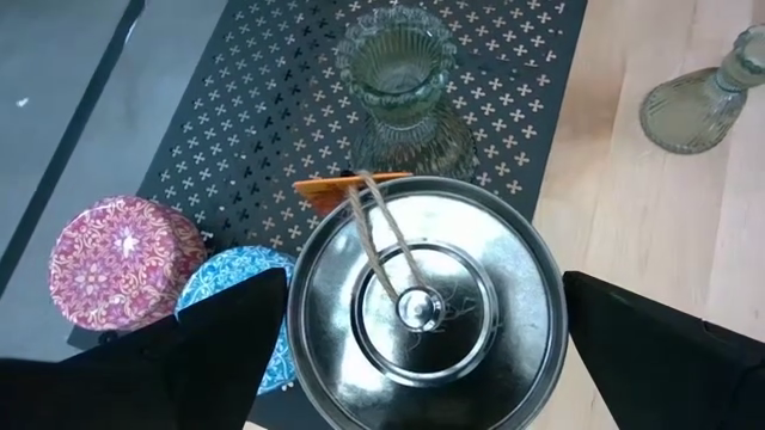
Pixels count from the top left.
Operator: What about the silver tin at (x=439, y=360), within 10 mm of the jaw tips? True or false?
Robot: False
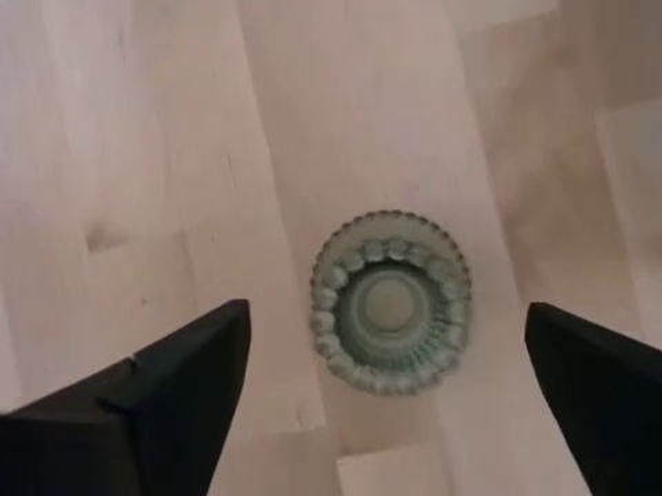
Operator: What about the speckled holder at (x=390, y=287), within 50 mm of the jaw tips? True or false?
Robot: False
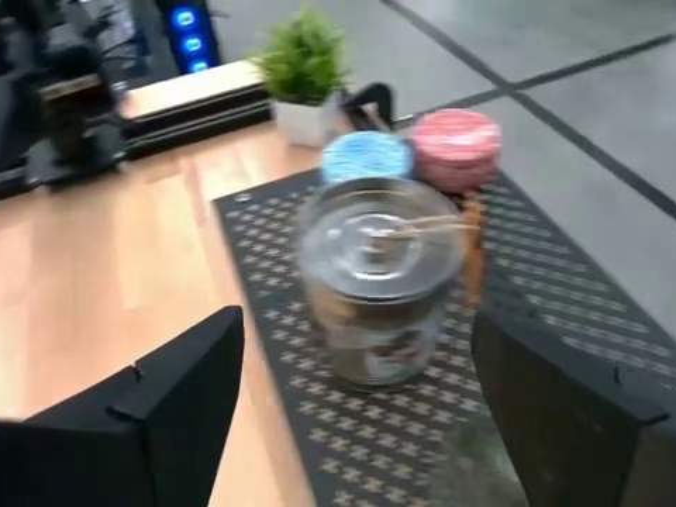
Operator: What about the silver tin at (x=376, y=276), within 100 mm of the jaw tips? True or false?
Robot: True
